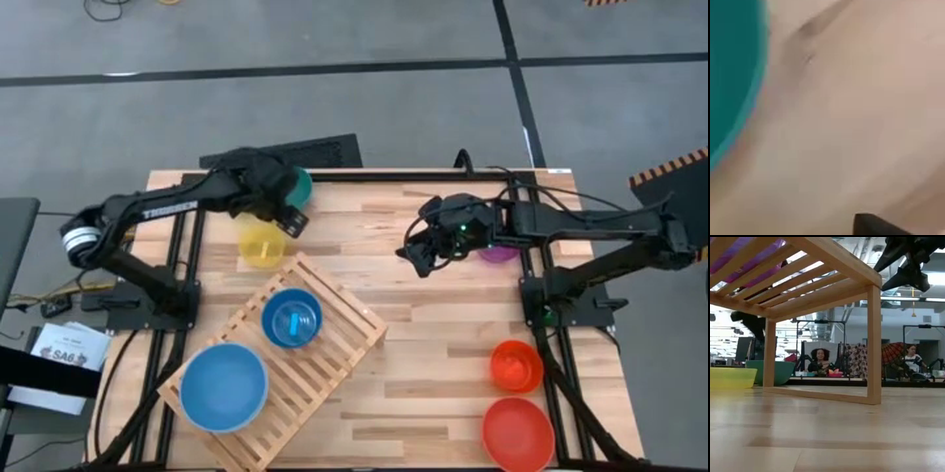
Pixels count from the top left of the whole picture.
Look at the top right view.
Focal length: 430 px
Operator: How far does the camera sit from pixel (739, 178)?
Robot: 0.230 m
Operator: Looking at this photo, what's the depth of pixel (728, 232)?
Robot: 0.224 m
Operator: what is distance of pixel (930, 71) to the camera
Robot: 0.257 m
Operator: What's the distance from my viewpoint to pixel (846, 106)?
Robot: 0.246 m
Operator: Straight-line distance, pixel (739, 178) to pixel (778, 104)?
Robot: 0.047 m
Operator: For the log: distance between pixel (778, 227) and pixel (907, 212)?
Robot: 0.070 m
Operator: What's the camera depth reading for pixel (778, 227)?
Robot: 0.229 m
